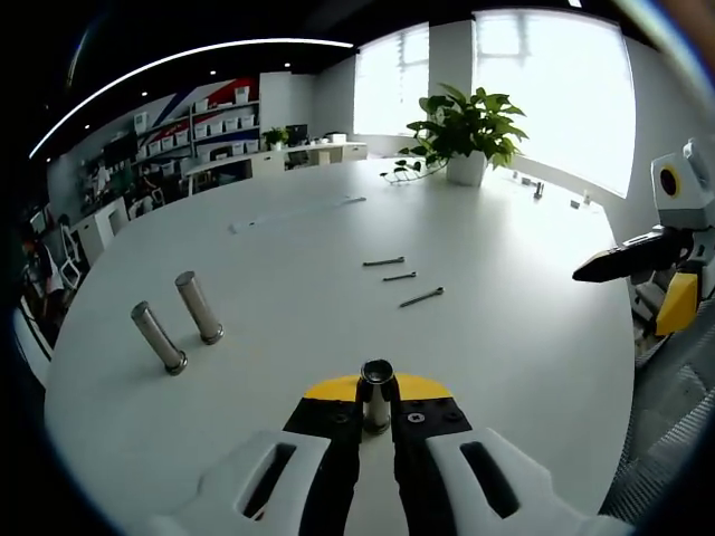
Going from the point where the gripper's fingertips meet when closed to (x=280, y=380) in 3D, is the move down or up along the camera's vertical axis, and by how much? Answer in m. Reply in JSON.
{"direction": "down", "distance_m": 0.019}

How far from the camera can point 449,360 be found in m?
0.17

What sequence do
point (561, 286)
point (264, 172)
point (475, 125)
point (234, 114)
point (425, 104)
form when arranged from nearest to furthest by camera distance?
1. point (561, 286)
2. point (475, 125)
3. point (425, 104)
4. point (264, 172)
5. point (234, 114)

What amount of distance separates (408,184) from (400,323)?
547 mm

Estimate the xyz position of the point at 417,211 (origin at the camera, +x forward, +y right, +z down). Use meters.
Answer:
(0.447, 0.089, -0.120)

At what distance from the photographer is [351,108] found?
350.7 centimetres

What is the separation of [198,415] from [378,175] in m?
0.79

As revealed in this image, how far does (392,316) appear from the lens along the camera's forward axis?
0.684 ft

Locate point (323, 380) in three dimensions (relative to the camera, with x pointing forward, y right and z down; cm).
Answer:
(15.2, -3.4, 7.6)

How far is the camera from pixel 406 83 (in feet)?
8.29

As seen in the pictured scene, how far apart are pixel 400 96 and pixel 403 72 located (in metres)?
0.41

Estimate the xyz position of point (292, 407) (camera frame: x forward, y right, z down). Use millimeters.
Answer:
(132, -53, 89)

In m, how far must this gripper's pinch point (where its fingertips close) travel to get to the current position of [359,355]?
0.06

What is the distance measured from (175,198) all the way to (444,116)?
4491 millimetres

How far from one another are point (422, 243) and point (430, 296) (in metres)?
0.12

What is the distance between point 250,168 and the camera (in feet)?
7.83

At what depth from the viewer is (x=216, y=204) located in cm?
52.7

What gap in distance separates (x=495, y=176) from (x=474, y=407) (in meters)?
1.18

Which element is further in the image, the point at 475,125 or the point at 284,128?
the point at 284,128

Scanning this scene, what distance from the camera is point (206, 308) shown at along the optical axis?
15.9cm

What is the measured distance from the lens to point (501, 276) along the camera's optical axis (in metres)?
0.27

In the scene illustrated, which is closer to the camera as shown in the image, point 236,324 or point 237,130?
point 236,324

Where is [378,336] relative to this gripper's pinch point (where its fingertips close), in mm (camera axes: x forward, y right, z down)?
(73, 2, -6)

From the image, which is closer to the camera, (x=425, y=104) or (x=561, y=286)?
(x=561, y=286)

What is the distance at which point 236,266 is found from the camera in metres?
0.27

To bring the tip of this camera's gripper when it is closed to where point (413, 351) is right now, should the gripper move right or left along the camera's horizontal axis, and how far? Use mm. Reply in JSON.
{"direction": "right", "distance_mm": 29}

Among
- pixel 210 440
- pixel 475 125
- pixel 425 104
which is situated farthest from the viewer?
pixel 425 104
